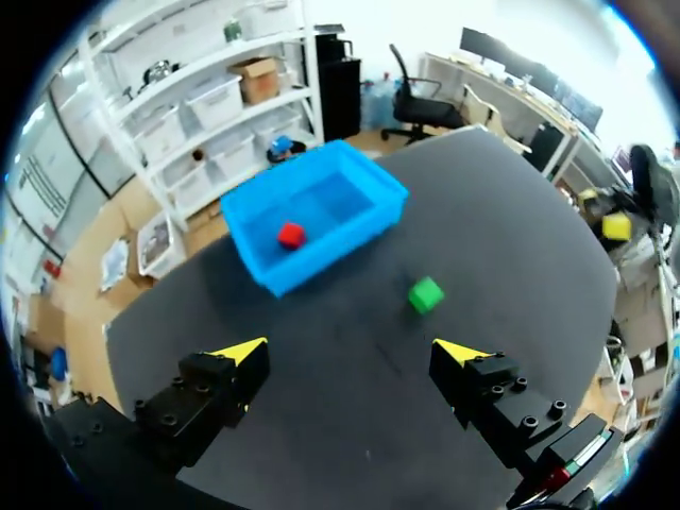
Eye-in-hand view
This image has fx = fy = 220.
(1) If this image had been mistakenly mirrored left-to-right, on which side of the green cube at (426, 292) would the red cube at (291, 238) appear, right or left?
[a] left
[b] right
Solution: [b] right
(2) If columns are counted from the image's left edge, is the red cube at (291, 238)'s column number minus the green cube at (426, 292)'s positive or negative?
[a] positive
[b] negative
Solution: [b] negative
